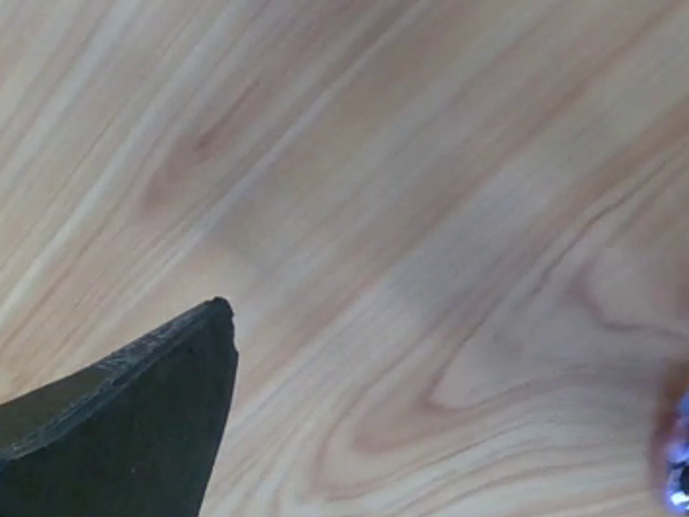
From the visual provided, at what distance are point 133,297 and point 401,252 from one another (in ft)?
0.202

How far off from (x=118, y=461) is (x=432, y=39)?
8.0cm

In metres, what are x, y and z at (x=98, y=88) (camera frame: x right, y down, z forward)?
(-0.045, -0.032, 0.166)

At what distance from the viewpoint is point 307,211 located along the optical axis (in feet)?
0.532

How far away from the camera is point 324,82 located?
14.9 cm

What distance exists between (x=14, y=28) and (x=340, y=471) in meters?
0.111

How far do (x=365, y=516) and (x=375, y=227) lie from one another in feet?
0.237

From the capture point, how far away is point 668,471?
0.528 feet

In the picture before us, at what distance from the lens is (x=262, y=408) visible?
0.189 m

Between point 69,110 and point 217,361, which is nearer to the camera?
point 217,361

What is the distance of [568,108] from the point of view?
13.6 centimetres

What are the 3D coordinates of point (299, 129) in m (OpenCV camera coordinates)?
(-0.008, -0.023, 0.155)

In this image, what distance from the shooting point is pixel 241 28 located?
0.493 feet

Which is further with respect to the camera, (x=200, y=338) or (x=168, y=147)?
(x=168, y=147)

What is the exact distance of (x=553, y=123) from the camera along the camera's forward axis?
0.138 m

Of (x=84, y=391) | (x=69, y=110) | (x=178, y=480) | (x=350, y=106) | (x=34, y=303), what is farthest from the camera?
(x=34, y=303)

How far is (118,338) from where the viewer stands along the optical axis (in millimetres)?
194

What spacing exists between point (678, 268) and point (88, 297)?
4.83 inches

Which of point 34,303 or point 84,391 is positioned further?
point 34,303

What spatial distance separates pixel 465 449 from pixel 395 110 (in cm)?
7.3

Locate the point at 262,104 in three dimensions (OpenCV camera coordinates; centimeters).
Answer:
(-1.4, -2.8, 15.5)

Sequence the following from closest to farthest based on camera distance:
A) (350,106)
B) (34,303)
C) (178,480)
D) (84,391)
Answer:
(84,391) → (178,480) → (350,106) → (34,303)

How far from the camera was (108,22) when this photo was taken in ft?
0.521
